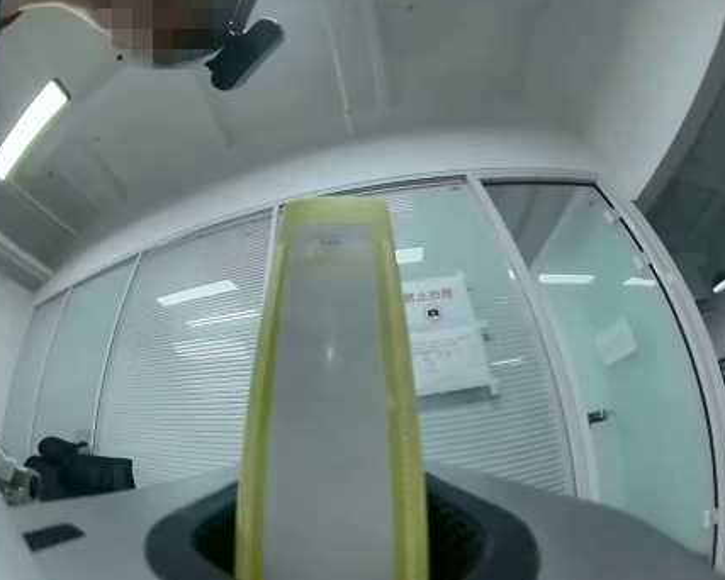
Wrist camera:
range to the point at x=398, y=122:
71.4 in.
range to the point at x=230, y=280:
47.3 in.
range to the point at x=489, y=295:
39.1 in.
